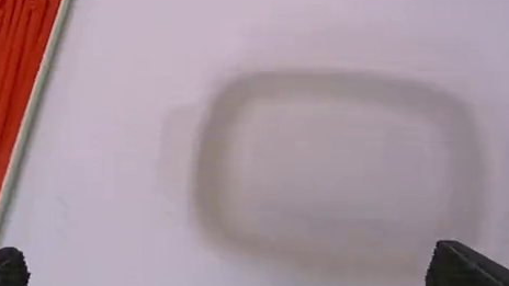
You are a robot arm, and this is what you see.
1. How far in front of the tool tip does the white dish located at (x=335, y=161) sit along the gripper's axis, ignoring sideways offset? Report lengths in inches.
Around 7.7 in.
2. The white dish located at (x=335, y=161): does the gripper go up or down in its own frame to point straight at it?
Down.
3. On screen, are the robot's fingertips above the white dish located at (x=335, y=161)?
No.
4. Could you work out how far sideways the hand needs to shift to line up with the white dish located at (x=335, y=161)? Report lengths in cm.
Right 7.7 cm.
